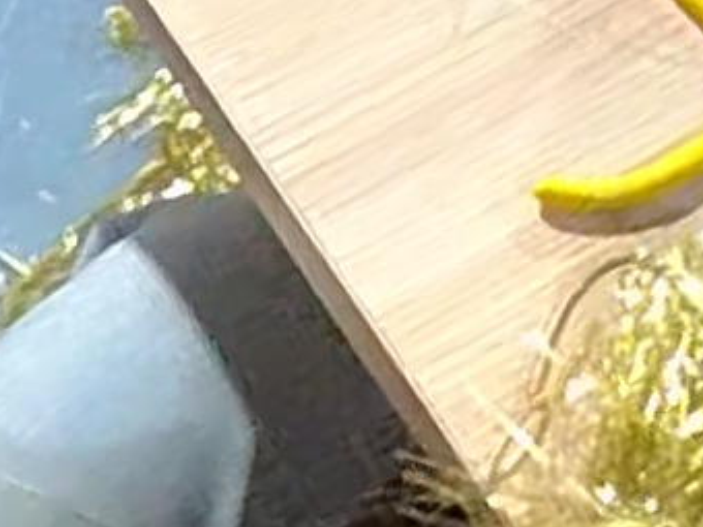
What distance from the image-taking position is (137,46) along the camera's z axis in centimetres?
128.0

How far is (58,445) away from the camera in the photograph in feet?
1.805

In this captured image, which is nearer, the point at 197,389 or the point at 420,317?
the point at 420,317

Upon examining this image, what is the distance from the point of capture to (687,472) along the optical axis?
1.097ft

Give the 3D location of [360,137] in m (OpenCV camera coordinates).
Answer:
(0.003, -0.035, 0.415)

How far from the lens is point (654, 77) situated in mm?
426

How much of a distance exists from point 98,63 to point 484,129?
91.7 cm

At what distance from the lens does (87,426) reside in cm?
55.7

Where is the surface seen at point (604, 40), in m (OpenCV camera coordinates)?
(0.074, -0.066, 0.433)

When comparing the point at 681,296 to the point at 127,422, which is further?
the point at 127,422

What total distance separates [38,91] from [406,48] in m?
0.916

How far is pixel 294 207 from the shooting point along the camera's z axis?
1.337 feet

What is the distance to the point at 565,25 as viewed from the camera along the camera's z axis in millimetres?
435

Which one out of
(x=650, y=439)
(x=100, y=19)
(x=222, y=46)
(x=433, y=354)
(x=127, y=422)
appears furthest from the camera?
(x=100, y=19)

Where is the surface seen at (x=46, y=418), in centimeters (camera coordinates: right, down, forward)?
(-11.4, 5.8, 55.9)

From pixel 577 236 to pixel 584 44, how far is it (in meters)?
0.065

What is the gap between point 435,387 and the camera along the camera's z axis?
1.250 ft

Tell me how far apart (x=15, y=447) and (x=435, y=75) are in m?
0.226

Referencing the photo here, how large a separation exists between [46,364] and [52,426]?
0.033m

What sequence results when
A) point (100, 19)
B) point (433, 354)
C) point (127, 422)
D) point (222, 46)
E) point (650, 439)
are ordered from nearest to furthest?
1. point (650, 439)
2. point (433, 354)
3. point (222, 46)
4. point (127, 422)
5. point (100, 19)

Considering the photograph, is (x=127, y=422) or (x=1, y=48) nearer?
(x=127, y=422)

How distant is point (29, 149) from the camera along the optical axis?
1.268 m

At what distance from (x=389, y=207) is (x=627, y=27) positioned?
0.094 m
